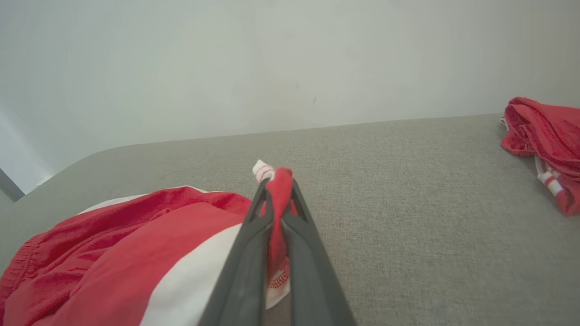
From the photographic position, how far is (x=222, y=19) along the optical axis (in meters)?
0.522

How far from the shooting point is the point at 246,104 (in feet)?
1.979

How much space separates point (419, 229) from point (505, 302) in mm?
69

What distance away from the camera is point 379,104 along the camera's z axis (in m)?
0.530

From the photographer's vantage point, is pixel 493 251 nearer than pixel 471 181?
Yes

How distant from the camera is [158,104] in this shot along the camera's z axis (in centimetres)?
66.2

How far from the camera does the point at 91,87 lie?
0.688 m

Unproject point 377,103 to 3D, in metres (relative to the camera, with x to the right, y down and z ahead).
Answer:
(0.183, -0.126, 0.529)

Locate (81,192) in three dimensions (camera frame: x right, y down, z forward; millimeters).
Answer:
(-327, 46, 370)

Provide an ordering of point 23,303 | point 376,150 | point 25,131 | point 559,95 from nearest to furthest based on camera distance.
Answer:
point 23,303
point 376,150
point 559,95
point 25,131

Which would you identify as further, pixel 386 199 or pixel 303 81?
pixel 303 81

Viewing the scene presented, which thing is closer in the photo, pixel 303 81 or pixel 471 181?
pixel 471 181

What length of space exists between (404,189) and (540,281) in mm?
115

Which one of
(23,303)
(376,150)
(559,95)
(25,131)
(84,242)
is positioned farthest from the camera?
(25,131)

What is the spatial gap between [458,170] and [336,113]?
34.3 cm

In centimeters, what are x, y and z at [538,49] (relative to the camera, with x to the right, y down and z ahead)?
(43.0, -19.7, 41.9)

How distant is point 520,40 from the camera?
42.0 cm

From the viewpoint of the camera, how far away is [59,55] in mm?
662

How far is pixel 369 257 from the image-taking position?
0.601 ft

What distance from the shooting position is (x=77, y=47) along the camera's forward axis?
0.637 metres

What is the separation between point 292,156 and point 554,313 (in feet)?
0.896

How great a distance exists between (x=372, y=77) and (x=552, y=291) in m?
0.446

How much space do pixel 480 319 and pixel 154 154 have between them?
0.489 metres
